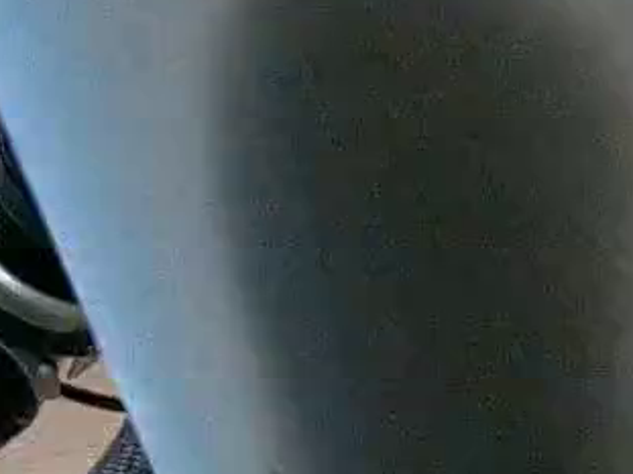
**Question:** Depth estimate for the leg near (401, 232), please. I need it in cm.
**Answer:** roughly 4.3 cm

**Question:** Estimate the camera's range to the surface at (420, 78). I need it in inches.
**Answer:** roughly 1.6 in

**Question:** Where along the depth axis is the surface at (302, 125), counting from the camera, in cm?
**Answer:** roughly 4.1 cm

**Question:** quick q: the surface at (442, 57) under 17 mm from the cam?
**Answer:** no

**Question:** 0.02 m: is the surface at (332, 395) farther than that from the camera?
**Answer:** yes

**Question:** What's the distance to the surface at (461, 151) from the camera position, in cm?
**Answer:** roughly 4.2 cm

